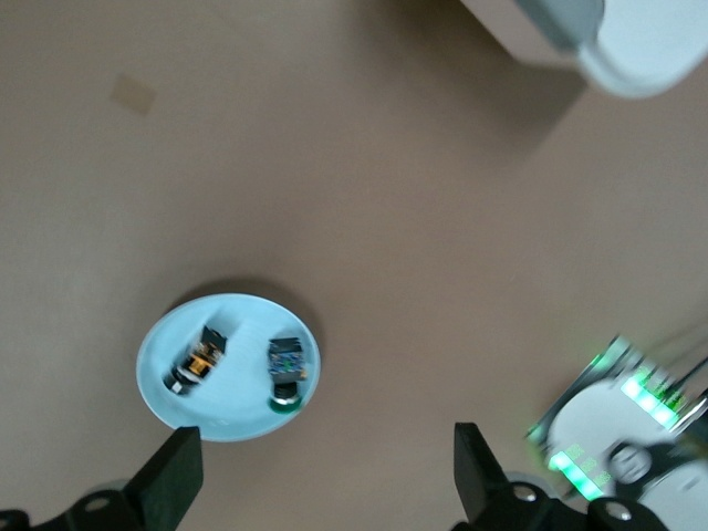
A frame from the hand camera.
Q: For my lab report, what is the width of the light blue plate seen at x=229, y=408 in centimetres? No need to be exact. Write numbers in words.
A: Nineteen centimetres
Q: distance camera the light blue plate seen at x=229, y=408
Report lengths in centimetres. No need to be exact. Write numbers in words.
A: Forty-nine centimetres
